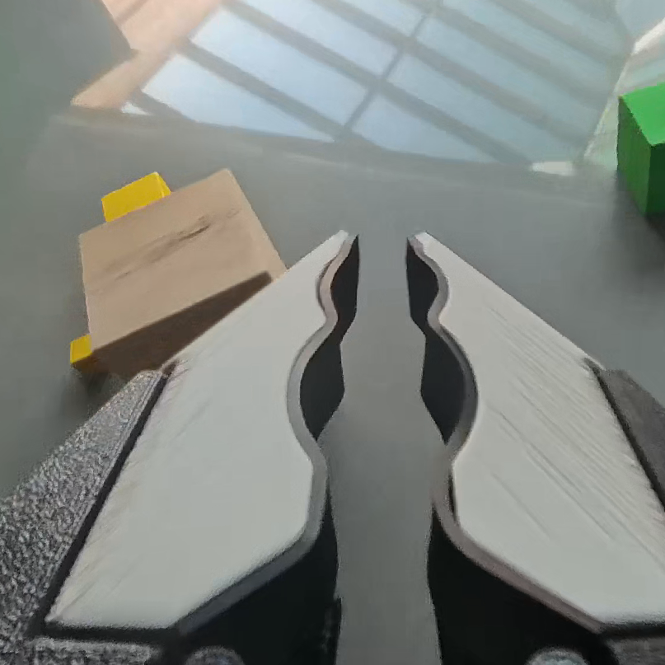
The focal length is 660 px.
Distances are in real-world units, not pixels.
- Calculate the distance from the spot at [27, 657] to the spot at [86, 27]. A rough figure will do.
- 44 centimetres
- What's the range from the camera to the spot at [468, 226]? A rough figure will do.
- 23 centimetres
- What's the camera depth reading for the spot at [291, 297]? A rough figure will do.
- 11 centimetres
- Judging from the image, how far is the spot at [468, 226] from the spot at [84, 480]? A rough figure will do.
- 18 centimetres
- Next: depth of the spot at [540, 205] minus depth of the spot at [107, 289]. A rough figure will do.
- 3 centimetres
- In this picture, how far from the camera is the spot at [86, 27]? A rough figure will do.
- 43 centimetres
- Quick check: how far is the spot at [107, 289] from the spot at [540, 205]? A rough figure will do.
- 14 centimetres
